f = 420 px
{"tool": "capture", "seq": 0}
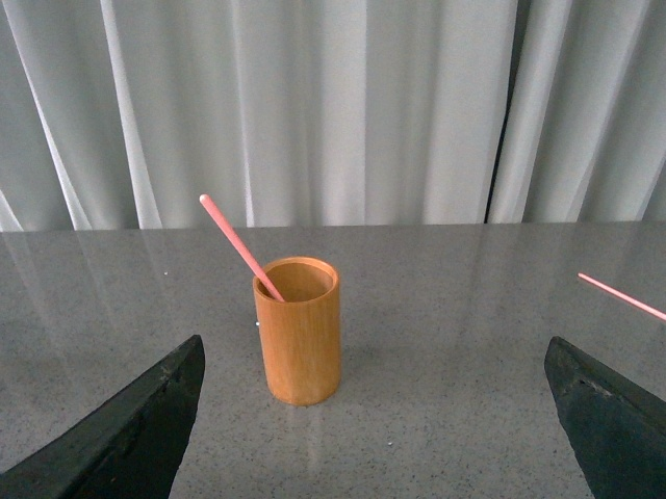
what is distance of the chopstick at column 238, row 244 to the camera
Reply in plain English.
The distance between the camera and the chopstick at column 238, row 244 comes out to 35.6 centimetres.
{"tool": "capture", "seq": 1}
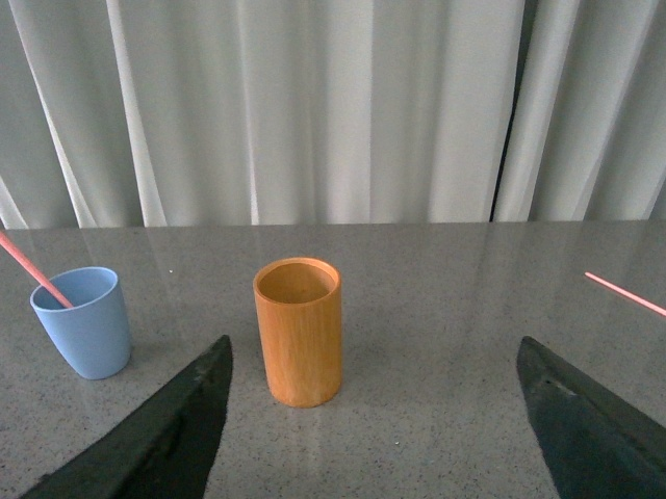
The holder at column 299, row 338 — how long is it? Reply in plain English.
Judging from the image, the holder at column 299, row 338 is about 14.7 centimetres long.
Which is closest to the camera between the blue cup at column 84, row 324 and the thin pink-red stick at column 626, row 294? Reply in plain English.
Checking the blue cup at column 84, row 324 against the thin pink-red stick at column 626, row 294, the one with less depth is the blue cup.
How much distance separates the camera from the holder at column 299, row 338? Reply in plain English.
Looking through the camera, the holder at column 299, row 338 is about 35.9 centimetres away.
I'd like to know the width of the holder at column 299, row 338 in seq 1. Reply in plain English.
Measured across, the holder at column 299, row 338 in seq 1 comes to 7.6 centimetres.
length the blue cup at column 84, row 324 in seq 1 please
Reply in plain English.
Taking its longest dimension, the blue cup at column 84, row 324 in seq 1 measures about 11.9 centimetres.
